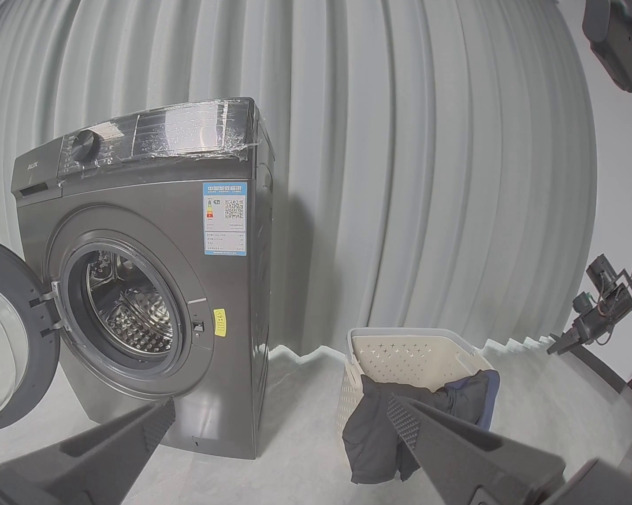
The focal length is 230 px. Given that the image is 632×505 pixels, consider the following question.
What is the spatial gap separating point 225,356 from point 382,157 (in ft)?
2.76

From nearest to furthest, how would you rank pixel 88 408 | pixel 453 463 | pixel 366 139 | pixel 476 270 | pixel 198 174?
1. pixel 453 463
2. pixel 198 174
3. pixel 88 408
4. pixel 366 139
5. pixel 476 270

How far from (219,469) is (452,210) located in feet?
4.17

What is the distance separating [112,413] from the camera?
0.39 metres

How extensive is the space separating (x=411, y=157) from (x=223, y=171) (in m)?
0.83

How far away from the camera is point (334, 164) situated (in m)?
0.87

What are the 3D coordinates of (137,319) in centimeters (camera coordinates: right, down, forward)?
(-56.7, 20.4, 57.3)

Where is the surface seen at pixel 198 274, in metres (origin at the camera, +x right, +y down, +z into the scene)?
(-0.190, 0.033, 0.338)

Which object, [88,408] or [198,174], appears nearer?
[198,174]

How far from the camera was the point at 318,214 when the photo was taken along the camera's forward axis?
86.0 cm

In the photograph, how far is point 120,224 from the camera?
31.1 centimetres

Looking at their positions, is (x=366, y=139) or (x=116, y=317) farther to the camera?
(x=366, y=139)

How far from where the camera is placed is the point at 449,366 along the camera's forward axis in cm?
64.1

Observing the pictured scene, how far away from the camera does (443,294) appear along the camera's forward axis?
1019mm

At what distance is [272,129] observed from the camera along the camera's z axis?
30.91 inches

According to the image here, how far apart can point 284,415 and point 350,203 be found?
0.85 metres

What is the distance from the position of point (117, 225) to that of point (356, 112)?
0.91m

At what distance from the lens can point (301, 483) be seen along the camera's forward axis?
0.43 meters

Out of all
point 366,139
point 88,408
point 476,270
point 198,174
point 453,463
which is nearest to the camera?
point 453,463

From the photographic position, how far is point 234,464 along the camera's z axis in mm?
446

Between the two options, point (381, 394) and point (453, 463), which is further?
point (381, 394)

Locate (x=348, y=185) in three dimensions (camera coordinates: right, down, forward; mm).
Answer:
(136, -275, 935)

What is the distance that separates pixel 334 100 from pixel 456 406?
3.318 ft
